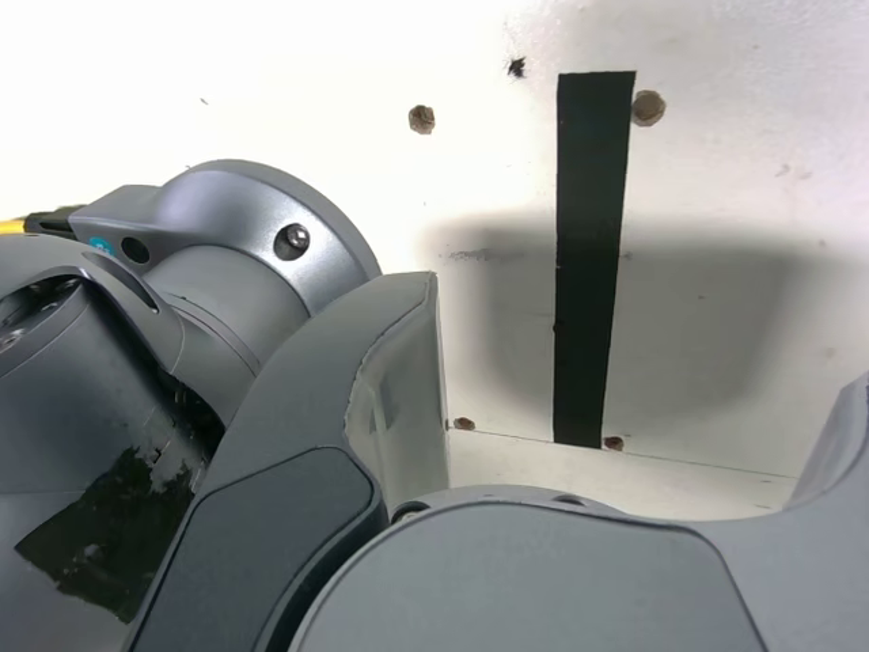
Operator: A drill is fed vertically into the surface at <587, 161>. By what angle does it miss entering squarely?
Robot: around 1°
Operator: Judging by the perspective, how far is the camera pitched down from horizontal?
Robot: around 49°
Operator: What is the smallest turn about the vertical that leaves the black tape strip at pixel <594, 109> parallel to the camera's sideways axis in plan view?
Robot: around 83°
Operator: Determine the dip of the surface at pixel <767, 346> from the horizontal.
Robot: around 0°
